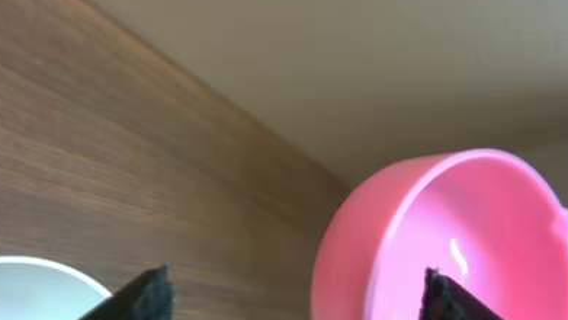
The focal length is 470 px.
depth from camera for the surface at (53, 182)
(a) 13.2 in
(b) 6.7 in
(a) 13.2 in
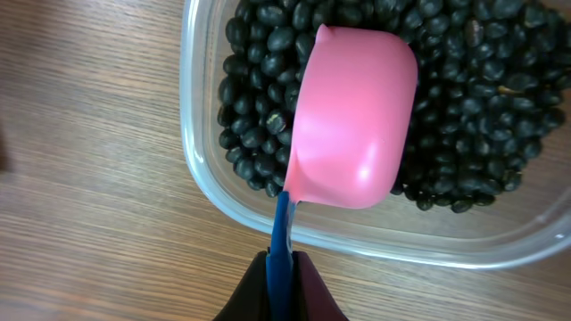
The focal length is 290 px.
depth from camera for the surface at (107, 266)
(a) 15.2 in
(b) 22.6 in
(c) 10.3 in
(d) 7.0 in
(c) 10.3 in
